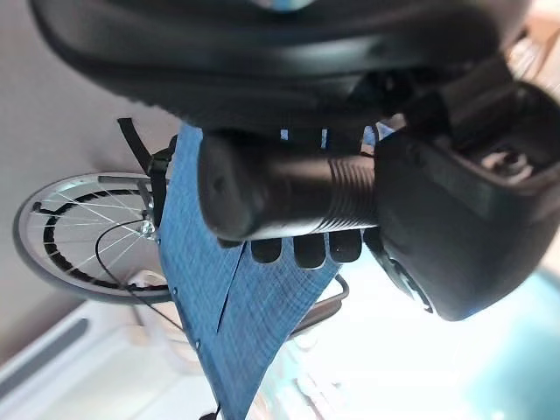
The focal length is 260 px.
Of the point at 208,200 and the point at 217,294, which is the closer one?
the point at 208,200

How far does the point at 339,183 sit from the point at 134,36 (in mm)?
59

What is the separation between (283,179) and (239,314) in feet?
0.864

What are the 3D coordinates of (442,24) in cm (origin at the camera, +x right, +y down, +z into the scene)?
(2.4, -3.0, 4.2)

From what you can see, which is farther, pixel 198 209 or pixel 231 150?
pixel 198 209

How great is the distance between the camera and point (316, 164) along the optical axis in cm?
7.8

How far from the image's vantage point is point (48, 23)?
0.041 m

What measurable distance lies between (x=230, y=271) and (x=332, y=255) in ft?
0.636

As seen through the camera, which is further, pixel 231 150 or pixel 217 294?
pixel 217 294

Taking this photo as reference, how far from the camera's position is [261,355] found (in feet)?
0.877

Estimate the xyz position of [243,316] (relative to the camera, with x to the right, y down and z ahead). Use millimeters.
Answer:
(-55, 110, 292)

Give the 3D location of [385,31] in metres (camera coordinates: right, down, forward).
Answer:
(0.015, -0.030, 0.043)

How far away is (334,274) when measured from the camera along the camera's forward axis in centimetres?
20.0

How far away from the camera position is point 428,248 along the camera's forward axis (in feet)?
0.235

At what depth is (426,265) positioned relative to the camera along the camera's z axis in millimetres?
75

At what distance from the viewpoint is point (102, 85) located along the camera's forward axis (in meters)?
0.051

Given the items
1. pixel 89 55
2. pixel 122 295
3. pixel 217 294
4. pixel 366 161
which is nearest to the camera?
pixel 89 55

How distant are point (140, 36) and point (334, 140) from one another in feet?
0.228

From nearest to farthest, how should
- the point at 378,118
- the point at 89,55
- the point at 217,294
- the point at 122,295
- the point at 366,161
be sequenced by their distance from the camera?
the point at 89,55 < the point at 378,118 < the point at 366,161 < the point at 217,294 < the point at 122,295

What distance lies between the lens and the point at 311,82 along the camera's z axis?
0.052 meters

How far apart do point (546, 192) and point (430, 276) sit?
0.116 feet

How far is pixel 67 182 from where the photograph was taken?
63.1 centimetres

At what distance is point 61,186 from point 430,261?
2.656 ft
